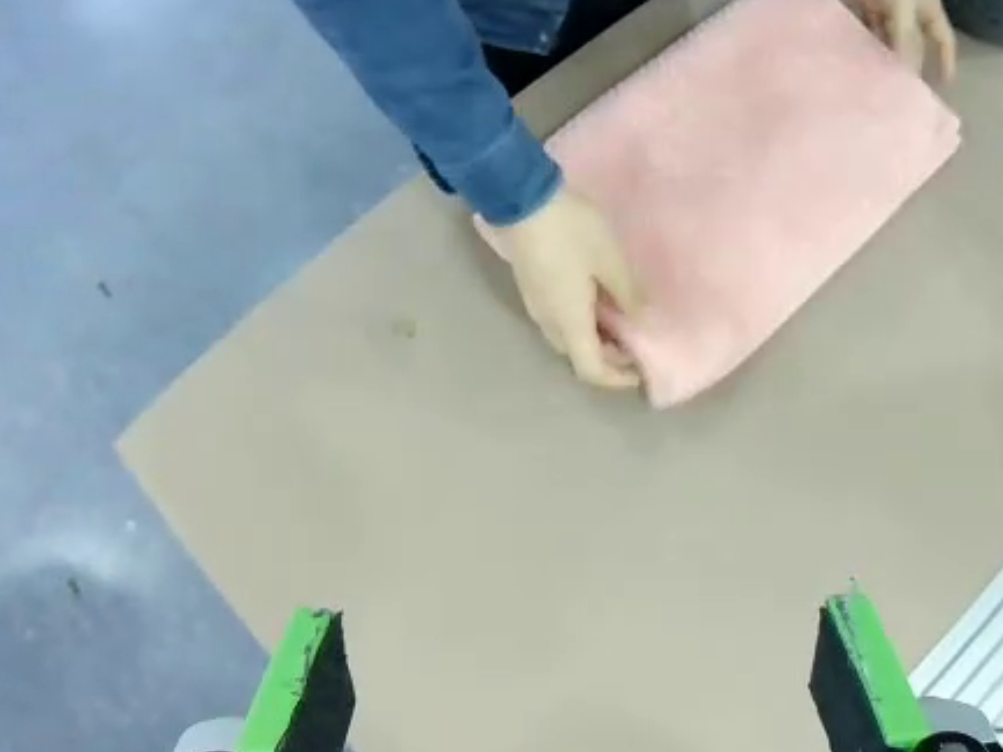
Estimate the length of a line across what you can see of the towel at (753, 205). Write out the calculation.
Real size ≈ 24.5 cm
Edge pixels: (634, 72), (823, 282)
Size in the image = sqrt((823 - 634)^2 + (282 - 72)^2) = 283 px
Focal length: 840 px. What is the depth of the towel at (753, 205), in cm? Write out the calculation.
Distance from the camera = focal length * real size / size in the image = 840 * 24.5 / 283 = 72.7 cm
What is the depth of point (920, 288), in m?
0.717
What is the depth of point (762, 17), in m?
0.718
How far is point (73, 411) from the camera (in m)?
1.518
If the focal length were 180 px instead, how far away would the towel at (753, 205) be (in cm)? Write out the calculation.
Distance from the camera = focal length * real size / size in the image = 180 * 24.5 / 283 = 15.6 cm
